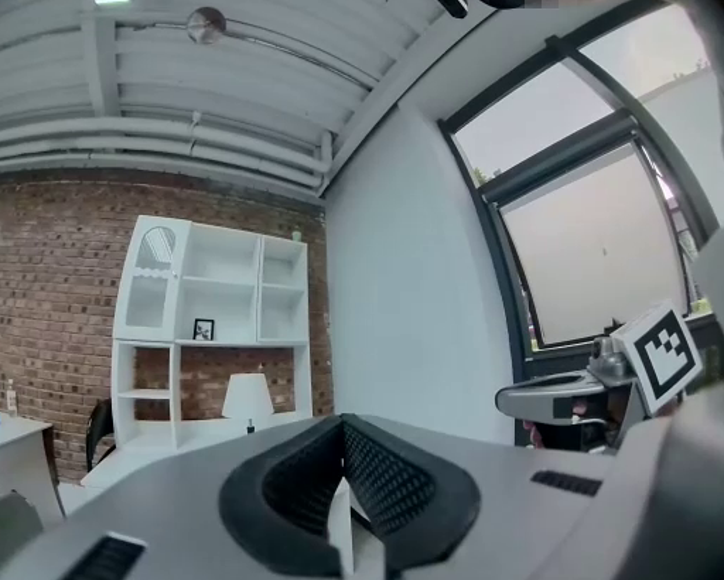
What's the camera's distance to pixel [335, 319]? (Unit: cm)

155.4 cm

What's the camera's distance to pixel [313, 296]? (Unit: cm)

160.7 cm

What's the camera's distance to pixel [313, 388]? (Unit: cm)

138.4 cm

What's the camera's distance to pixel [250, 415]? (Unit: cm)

69.6 cm

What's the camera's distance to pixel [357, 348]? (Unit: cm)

131.4 cm

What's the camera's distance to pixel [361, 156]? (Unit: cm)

149.9 cm

